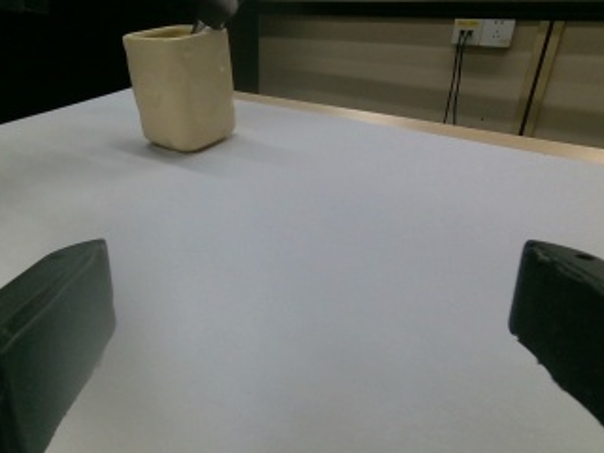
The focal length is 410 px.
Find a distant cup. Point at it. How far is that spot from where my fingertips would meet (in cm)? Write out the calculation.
Where the fingertips would meet: at (305, 250), depth ≈ 11.2 cm
Distant cup: at (180, 85), depth ≈ 37.4 cm
Forward = object depth - fingertip depth = 37.4 - 11.2 = 26.2 cm
Right of the fingertips ≈ -9.3 cm
Down from the fingertips ≈ -13.4 cm
Distance = √(forward² + right² + down²) = √(26.2² + (-9.3)² + (-13.4)²) = 30.9 cm
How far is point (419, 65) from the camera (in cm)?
140.3
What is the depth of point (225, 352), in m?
0.20
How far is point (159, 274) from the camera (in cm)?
25.1
